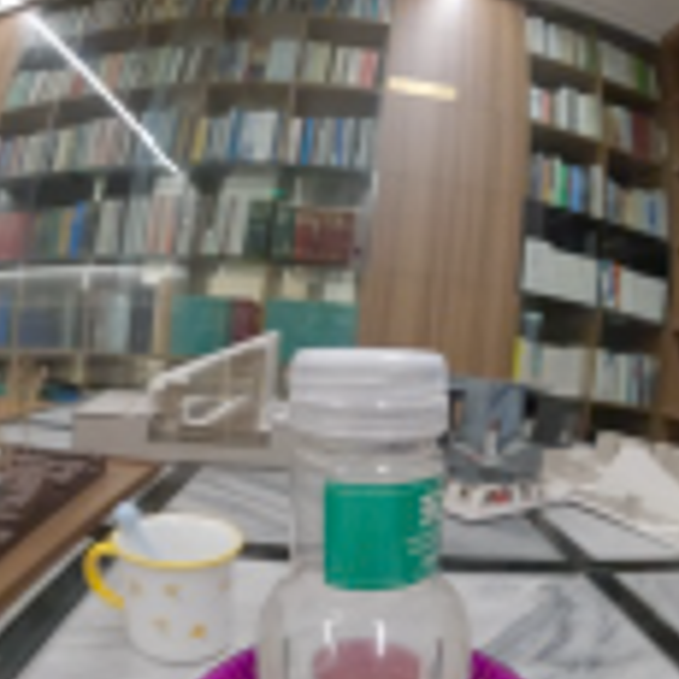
the spot at pixel (357, 132) distance to camera	8.0 ft
the spot at pixel (138, 315) z-depth	8.0 ft
the spot at pixel (26, 493)-the spot at pixel (528, 91) closer to camera	the spot at pixel (26, 493)
the spot at pixel (605, 91) distance from lens	8.6 ft
the spot at pixel (304, 138) distance to camera	8.0 ft
